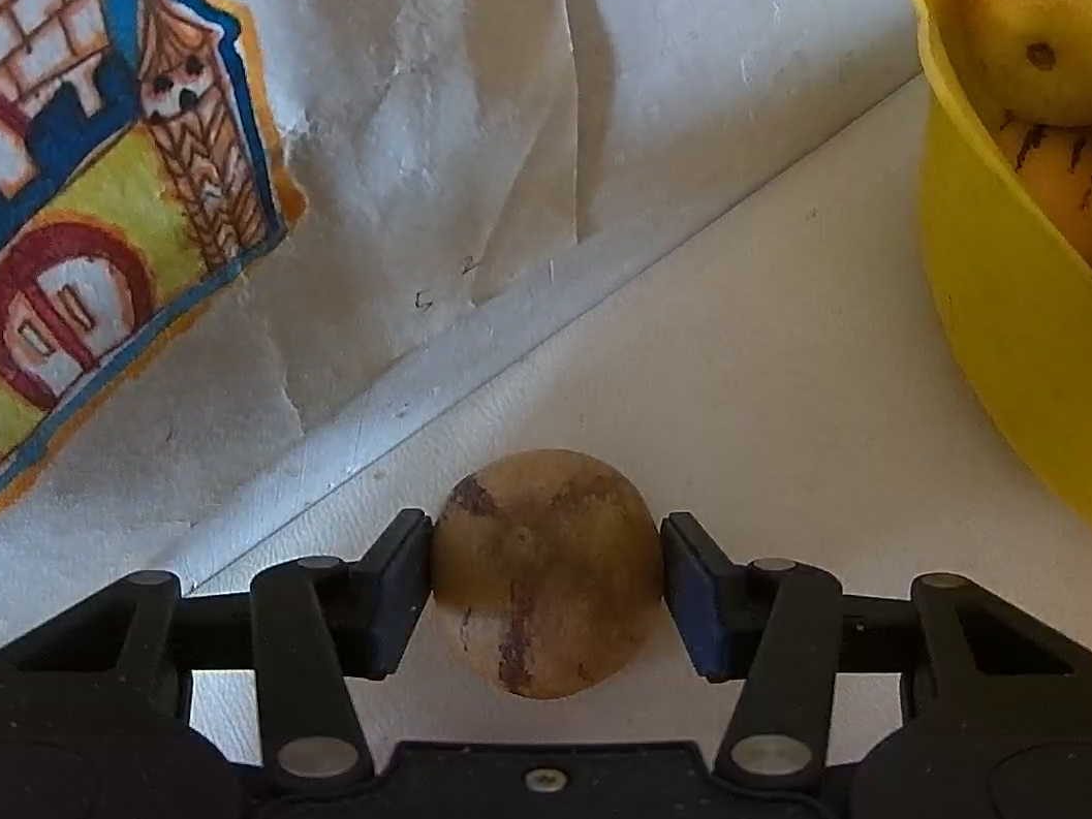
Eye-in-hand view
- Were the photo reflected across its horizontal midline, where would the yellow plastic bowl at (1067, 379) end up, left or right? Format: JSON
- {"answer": "right"}
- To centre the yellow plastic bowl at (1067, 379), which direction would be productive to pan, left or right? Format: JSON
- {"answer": "right"}
